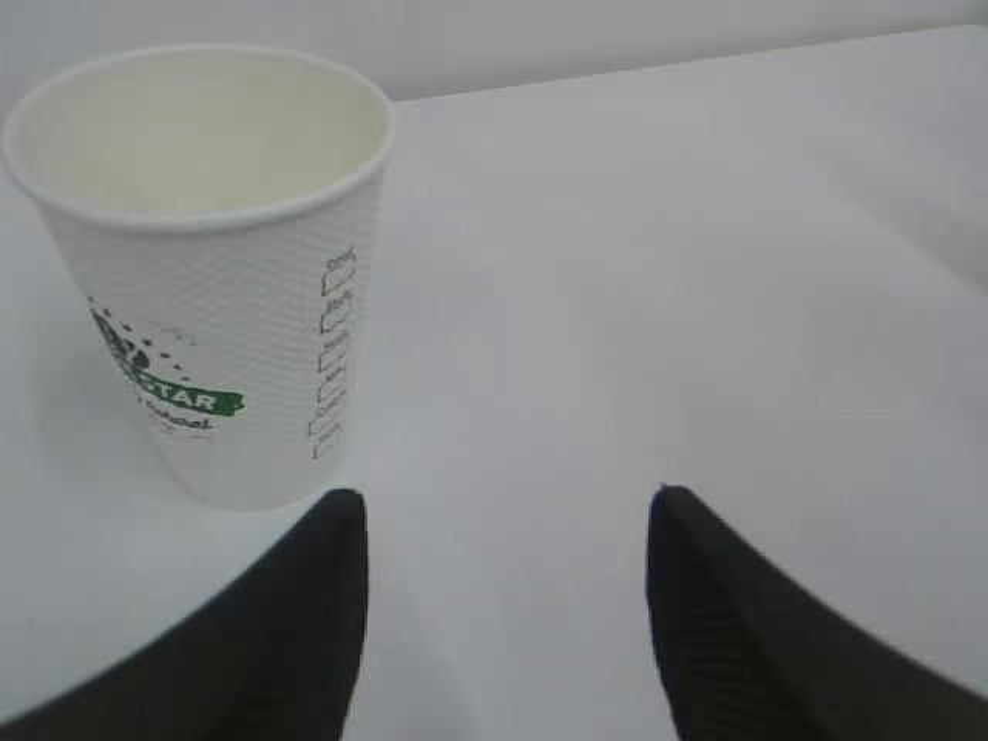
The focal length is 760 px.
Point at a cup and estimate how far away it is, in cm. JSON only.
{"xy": [218, 277], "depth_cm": 16.0}
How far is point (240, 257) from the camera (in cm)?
15.8
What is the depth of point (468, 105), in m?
0.448
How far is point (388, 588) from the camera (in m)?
0.217
